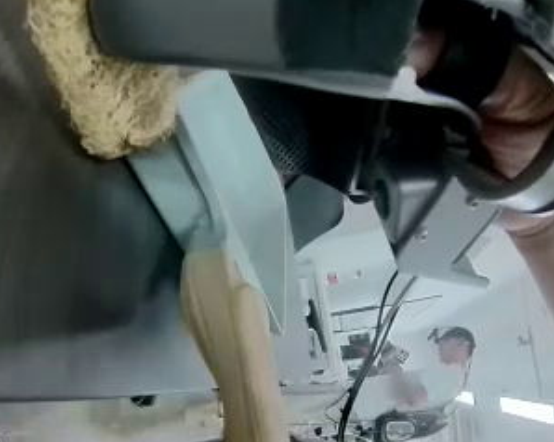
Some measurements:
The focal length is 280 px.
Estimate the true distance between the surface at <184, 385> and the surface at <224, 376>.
About 5.0 cm, straight-line.

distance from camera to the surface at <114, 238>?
Its depth is about 9.7 cm.

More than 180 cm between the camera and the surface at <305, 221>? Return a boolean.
False

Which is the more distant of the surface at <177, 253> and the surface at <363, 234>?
My answer is the surface at <363, 234>.

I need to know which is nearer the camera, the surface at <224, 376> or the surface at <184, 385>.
The surface at <224, 376> is closest.

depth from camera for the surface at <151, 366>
Roughly 9.4 cm from the viewpoint.

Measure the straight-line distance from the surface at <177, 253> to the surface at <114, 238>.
Somewhere around 5.0 cm.

